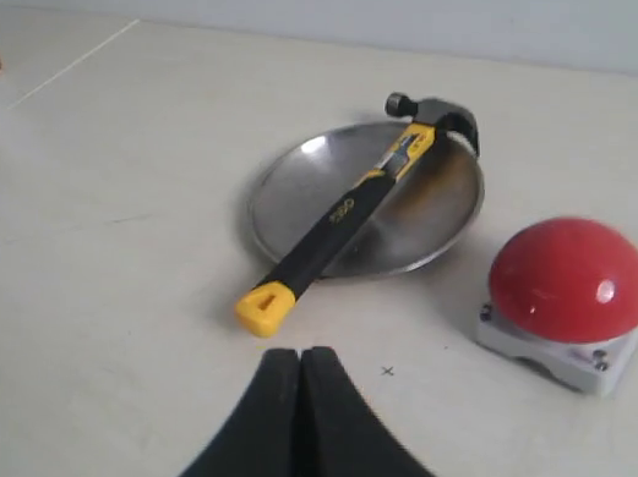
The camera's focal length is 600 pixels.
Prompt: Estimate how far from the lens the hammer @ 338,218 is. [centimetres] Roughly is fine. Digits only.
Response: 47

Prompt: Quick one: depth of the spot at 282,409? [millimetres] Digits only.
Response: 92

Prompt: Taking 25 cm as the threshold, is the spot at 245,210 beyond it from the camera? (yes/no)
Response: yes

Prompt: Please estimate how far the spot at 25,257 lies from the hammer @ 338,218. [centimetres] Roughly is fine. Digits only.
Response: 32

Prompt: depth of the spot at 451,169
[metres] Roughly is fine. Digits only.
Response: 0.54

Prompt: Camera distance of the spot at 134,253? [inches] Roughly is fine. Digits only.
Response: 22

